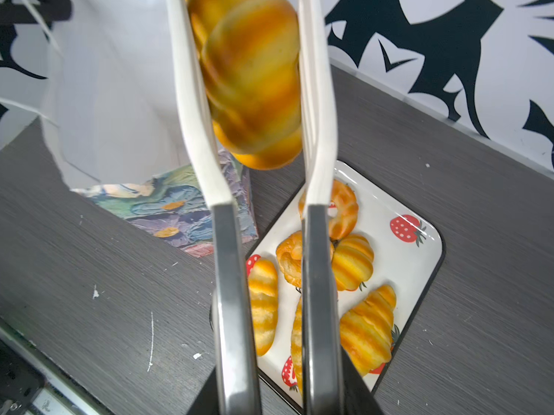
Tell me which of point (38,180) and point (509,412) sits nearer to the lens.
point (509,412)
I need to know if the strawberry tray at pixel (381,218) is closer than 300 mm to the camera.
nope
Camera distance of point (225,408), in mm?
60
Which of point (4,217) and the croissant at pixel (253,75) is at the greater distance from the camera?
point (4,217)
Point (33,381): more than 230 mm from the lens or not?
yep
